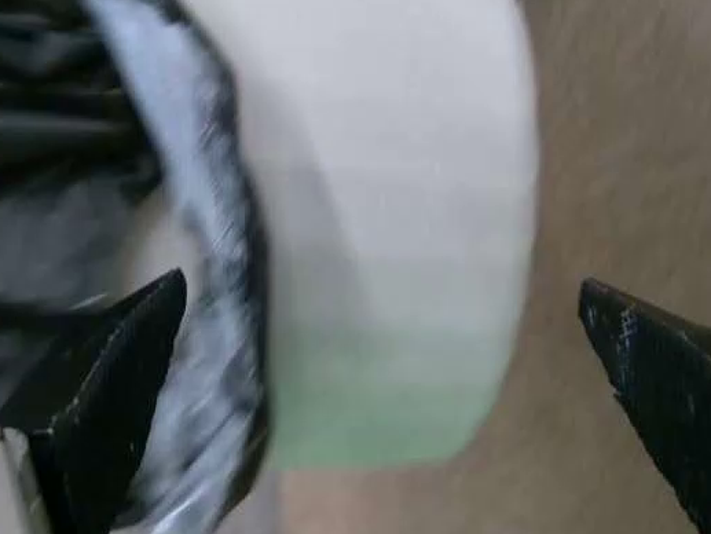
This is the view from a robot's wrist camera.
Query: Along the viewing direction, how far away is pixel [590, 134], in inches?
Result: Roughly 18 inches.
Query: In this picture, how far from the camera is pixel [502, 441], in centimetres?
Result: Roughly 45 centimetres.
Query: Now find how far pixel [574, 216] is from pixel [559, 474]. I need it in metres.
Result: Roughly 0.18 metres.
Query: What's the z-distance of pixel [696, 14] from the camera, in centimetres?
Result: Roughly 39 centimetres.
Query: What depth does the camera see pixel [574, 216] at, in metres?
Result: Roughly 0.44 metres.
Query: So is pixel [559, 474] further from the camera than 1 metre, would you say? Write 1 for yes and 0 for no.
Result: 0
